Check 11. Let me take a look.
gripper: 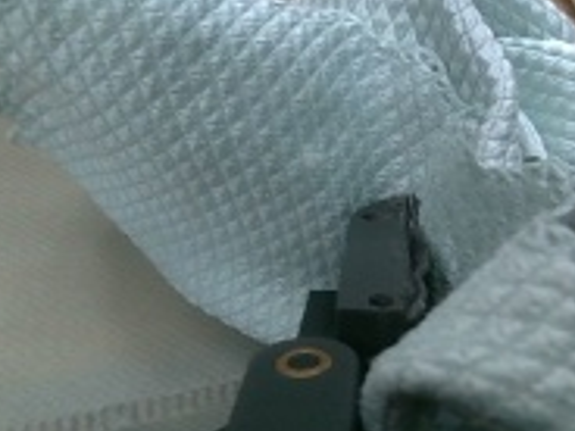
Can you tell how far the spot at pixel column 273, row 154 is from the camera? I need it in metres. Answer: 0.094 meters
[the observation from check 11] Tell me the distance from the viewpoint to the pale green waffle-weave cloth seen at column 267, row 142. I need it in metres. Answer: 0.094 meters
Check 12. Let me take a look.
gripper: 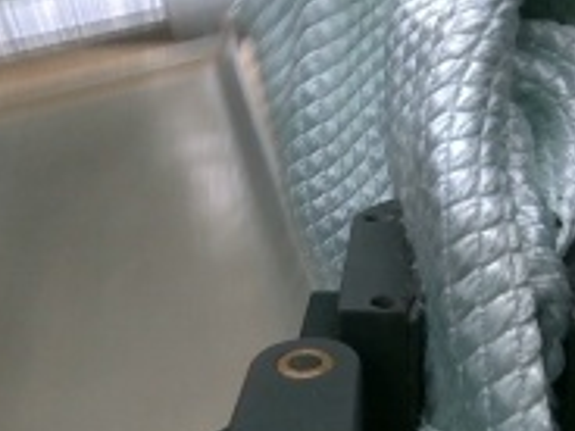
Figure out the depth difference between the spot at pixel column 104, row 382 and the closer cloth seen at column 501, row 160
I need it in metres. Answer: 0.246 meters
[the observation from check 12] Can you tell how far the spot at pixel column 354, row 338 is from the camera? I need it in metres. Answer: 0.077 meters
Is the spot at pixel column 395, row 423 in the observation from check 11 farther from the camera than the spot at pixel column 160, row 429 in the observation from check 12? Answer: No
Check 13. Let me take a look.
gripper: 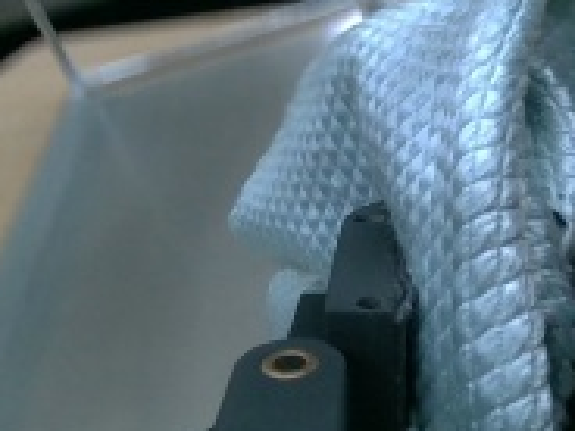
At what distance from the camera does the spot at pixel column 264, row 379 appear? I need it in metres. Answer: 0.069 meters
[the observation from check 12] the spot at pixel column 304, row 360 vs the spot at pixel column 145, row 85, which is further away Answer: The spot at pixel column 145, row 85
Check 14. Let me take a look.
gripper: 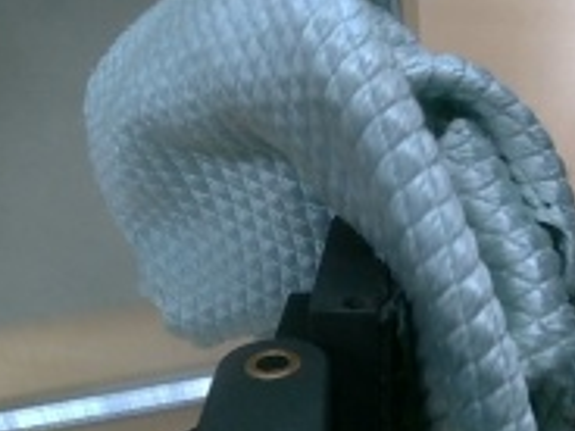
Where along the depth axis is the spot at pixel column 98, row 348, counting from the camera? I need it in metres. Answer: 0.188 meters
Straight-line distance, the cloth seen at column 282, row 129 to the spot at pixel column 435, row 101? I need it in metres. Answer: 0.021 meters
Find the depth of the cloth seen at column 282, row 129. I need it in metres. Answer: 0.094 meters
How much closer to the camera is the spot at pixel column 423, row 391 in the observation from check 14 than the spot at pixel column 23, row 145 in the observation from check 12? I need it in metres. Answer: 0.463 meters
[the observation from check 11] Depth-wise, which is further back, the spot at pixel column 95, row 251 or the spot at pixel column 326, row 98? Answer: The spot at pixel column 95, row 251
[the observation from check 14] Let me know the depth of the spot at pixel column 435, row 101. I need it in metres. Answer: 0.087 meters
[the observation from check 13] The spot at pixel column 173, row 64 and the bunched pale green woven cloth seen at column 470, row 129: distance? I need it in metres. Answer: 0.539 meters
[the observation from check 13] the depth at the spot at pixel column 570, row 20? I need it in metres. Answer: 0.090 meters
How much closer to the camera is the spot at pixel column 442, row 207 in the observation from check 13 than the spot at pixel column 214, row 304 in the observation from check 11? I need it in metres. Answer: 0.024 meters
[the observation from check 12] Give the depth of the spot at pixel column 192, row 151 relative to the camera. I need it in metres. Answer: 0.480 meters
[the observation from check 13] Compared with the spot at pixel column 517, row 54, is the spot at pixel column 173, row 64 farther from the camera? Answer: Yes
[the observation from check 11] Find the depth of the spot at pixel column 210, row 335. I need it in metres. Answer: 0.110 meters
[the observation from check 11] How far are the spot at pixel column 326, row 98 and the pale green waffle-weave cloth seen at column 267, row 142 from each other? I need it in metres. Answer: 0.010 meters
